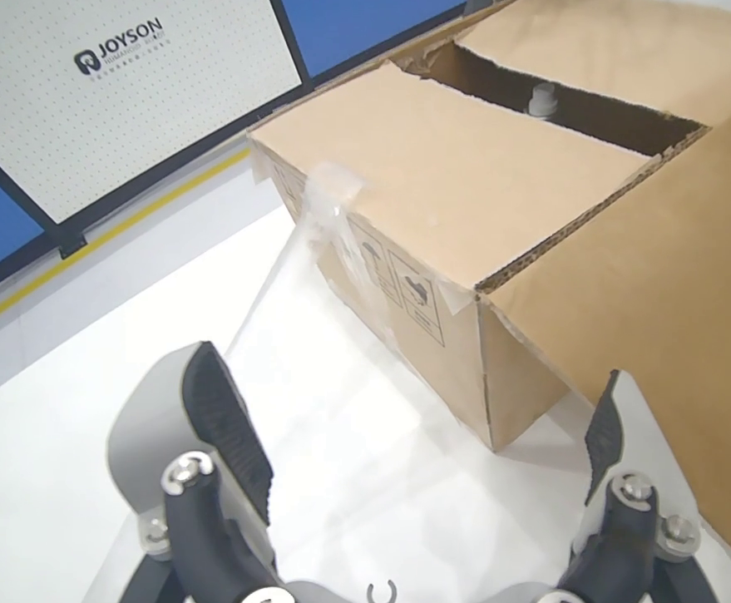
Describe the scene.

A two-fingered gripper reaches toward a cardboard box on a white surface. The box's top flaps are partly open, and a whitish, cap-like object shows in the gap. Behind it are a white pegboard panel with a JOYSON logo, blue panels and a yellow line.

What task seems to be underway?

Opening or unpacking a cardboard box

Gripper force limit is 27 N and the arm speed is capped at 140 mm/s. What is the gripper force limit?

27 N

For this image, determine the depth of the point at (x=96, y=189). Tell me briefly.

The depth of the point at (x=96, y=189) is 2124 mm.

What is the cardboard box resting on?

The cardboard box is on a white surface.

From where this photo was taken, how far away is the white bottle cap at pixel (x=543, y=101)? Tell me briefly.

Along the camera's viewing axis, the white bottle cap at pixel (x=543, y=101) is 318 mm out.

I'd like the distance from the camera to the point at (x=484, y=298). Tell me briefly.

The point at (x=484, y=298) sits 145 mm from the camera.

